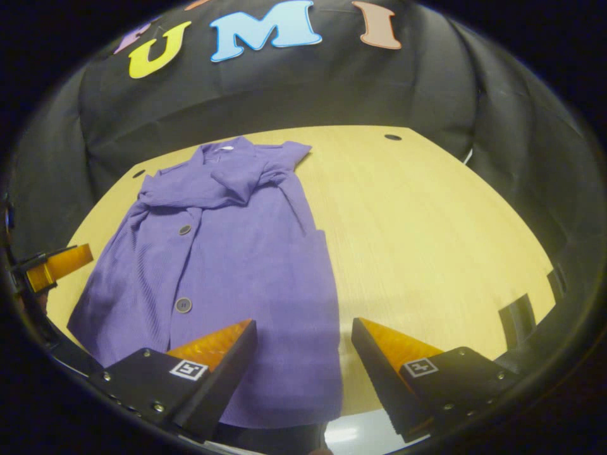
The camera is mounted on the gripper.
- From this vantage point, how far off is the spot at pixel (294, 79) in inches?
- 18.3 inches.
- quick q: the garment seen at (227, 252) under 5.8 inches from the cam? Yes or no?
- No.
- Between the spot at pixel (294, 79) and the garment seen at (227, 252), what's the distance in inches?
- 23.8 inches.
- Estimate how far the spot at pixel (286, 313) lies from the spot at pixel (350, 188) in the physical scene. [inches]
- 9.5 inches.
- Depth estimate for the spot at pixel (350, 188), please. [inches]
- 12.6 inches.
- Report the depth value at the spot at pixel (265, 141). [inches]
- 20.9 inches.
- Using depth, how far is the spot at pixel (311, 332) from the spot at pixel (375, 376) in inches?
- 3.4 inches.
